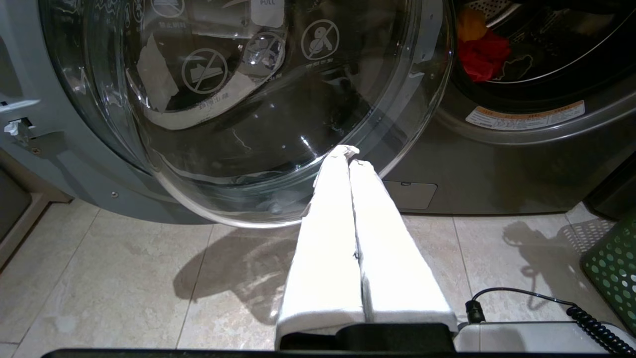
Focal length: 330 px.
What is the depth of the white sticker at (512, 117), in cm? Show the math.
True size ≈ 23.4 cm
Opposite edges: (466, 120), (583, 113)
Size in the image = √((583 − 466)² + (120 − 113)²) = 117 px
Depth = focal length × true size / size in the image = 330 × 23.4 / 117 = 66.0 cm
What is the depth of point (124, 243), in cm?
84.1
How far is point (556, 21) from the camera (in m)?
0.933
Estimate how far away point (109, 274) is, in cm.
79.0
